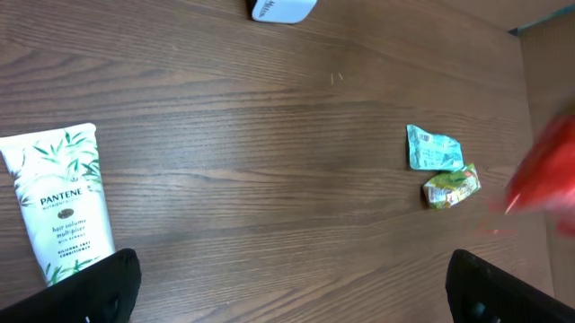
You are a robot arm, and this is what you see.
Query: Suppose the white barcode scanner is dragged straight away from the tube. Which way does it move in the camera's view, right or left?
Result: right
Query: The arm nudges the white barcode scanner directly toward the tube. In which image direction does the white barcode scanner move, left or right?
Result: left
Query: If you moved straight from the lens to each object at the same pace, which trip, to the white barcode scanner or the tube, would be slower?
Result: the white barcode scanner
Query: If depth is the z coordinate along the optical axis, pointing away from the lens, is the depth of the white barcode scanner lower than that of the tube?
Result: no
